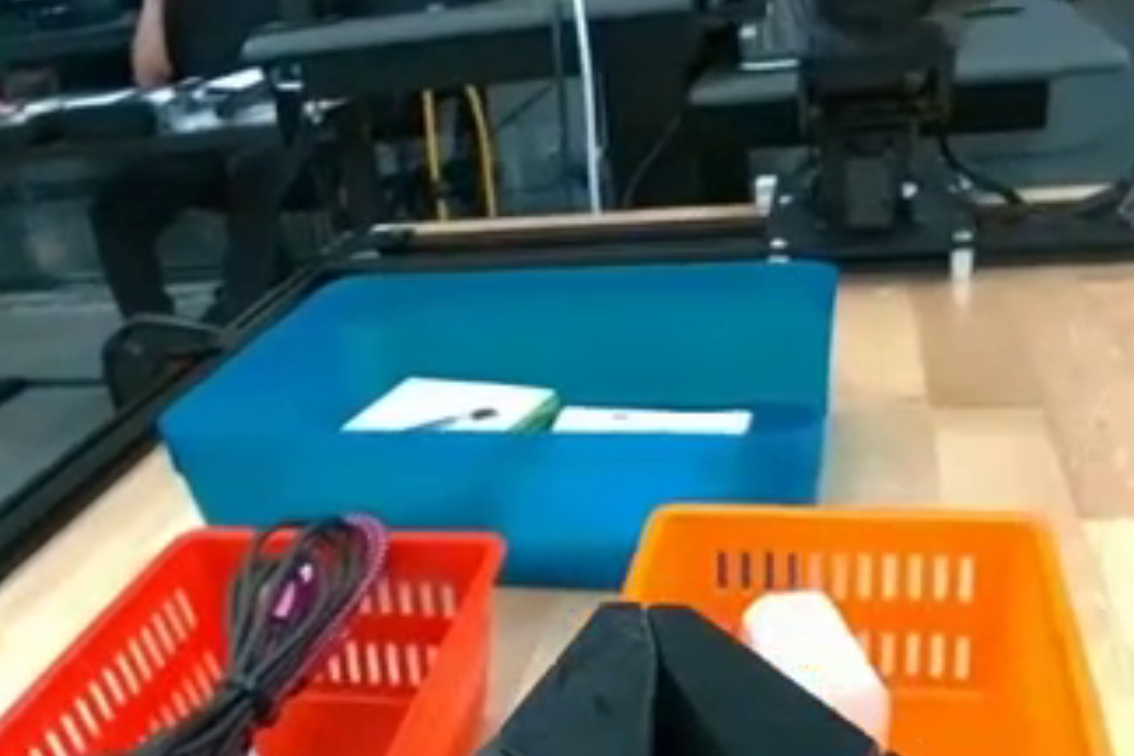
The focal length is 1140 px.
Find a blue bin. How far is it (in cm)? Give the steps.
Location: (698, 337)
Edge pixels: (166, 438), (824, 420)
Size in pixels = √((824 − 166)² + (438 − 420)²) = 658 px
True size ≈ 28.7 cm
Depth = focal length × true size / size in pixels = 1140 × 28.7 / 658 = 49.7 cm
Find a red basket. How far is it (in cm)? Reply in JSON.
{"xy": [418, 733], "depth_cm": 28.2}
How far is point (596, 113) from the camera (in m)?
1.036
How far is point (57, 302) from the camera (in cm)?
398.5
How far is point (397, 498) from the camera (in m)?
0.416
